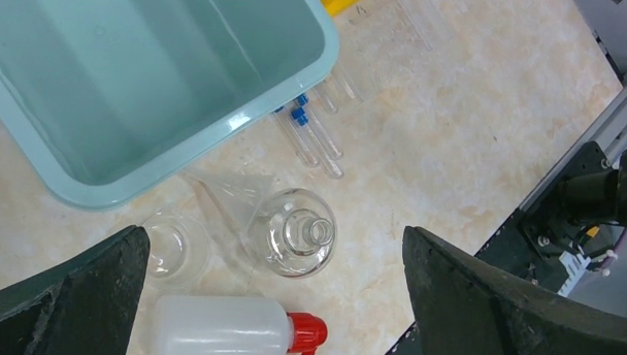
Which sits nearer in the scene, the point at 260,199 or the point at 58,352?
the point at 58,352

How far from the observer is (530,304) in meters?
0.086

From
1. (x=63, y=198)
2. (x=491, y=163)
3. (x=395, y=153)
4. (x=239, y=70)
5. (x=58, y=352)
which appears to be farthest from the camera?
(x=491, y=163)

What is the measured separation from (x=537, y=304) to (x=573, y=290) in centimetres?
60.6

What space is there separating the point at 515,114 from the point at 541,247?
0.172 m

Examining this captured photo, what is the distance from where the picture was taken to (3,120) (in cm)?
21.4

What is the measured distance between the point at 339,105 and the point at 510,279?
15.48 inches

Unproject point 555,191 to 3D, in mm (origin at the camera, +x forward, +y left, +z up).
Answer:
(602, -310, -18)

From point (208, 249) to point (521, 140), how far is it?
430 mm

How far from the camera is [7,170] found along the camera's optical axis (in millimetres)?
331

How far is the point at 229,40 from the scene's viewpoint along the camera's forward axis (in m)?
0.400

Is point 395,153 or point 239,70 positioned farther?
point 395,153

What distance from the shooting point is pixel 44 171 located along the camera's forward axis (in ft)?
0.720

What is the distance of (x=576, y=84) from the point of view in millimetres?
671

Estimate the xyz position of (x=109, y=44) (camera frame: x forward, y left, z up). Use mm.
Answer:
(379, 181, 118)

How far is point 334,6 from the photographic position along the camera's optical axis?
1.580 ft

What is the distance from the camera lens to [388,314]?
471 mm
